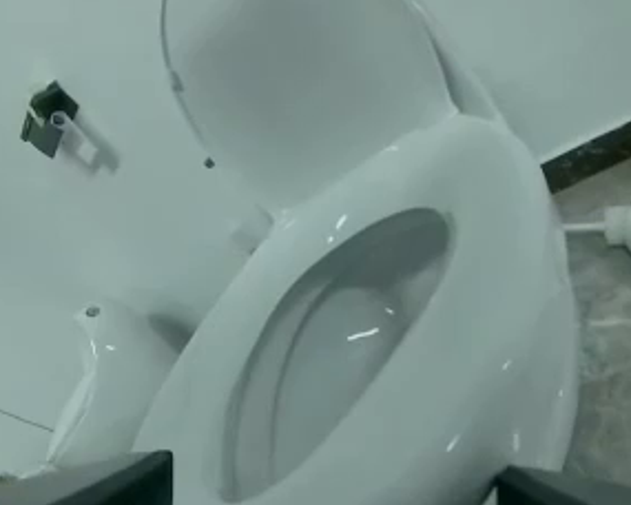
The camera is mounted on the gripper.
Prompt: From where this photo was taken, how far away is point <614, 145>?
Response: Roughly 24.2 in.

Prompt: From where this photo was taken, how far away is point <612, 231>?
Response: Roughly 19.8 in.

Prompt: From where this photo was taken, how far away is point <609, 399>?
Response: Roughly 14.4 in.

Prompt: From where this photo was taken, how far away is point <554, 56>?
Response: Roughly 21.9 in.

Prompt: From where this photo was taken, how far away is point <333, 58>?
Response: Roughly 15.7 in.

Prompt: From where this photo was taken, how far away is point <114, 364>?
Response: Roughly 39.8 in.

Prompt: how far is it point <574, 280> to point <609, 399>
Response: The distance is about 9.9 in.

